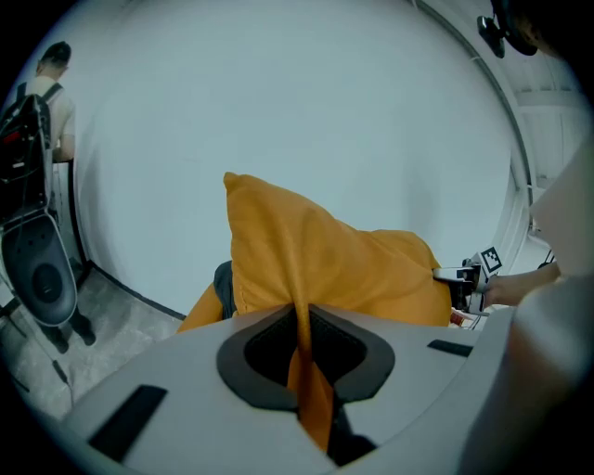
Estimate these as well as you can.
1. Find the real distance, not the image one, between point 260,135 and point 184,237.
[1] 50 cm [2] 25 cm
[1] 50 cm
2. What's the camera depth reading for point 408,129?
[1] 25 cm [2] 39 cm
[2] 39 cm
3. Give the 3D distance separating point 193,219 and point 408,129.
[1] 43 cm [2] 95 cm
[2] 95 cm
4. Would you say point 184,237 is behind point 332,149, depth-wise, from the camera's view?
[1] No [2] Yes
[2] Yes
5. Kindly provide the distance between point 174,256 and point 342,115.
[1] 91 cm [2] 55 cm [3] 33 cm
[1] 91 cm
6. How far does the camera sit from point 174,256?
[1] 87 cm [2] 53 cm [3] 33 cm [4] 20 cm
[2] 53 cm
